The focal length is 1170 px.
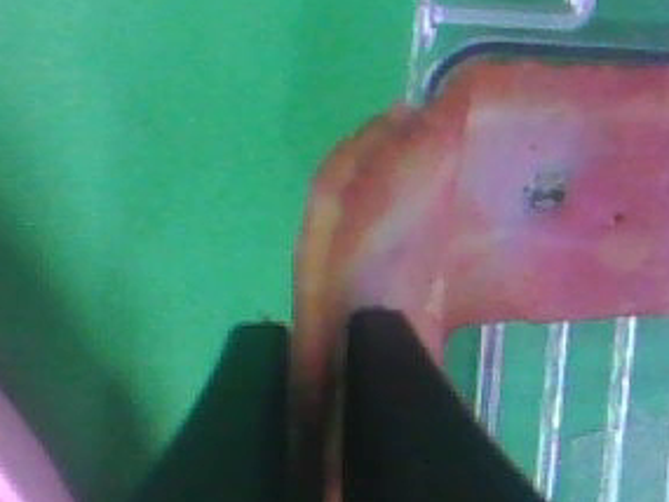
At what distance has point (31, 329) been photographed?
0.698ft

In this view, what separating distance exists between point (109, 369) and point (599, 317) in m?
0.086

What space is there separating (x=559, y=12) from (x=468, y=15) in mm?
12

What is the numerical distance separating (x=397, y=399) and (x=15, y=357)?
13.0 centimetres

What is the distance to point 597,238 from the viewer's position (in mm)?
194

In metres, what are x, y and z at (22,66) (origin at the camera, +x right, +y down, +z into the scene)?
(-0.054, -0.032, 0.199)

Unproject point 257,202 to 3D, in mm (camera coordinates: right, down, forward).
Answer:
(-13, -8, 204)

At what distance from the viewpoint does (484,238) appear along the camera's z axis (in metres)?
0.192

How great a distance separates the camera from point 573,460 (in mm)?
215

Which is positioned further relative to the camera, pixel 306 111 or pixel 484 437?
pixel 306 111

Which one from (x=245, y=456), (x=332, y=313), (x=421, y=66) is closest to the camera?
(x=245, y=456)

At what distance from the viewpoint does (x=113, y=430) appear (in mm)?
218

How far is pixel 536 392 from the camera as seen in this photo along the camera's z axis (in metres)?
0.211

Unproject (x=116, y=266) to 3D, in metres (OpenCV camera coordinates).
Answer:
(-0.039, 0.003, 0.209)

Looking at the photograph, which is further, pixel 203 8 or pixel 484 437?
pixel 203 8

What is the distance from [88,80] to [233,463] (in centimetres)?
12.3

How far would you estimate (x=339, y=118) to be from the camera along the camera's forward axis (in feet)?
0.652

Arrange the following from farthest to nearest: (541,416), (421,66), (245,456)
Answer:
1. (541,416)
2. (421,66)
3. (245,456)

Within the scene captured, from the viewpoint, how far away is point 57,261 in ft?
0.686

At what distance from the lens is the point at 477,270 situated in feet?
0.634

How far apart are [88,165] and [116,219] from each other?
11 millimetres

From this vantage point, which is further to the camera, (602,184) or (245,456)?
(602,184)

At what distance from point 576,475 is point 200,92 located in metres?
0.094
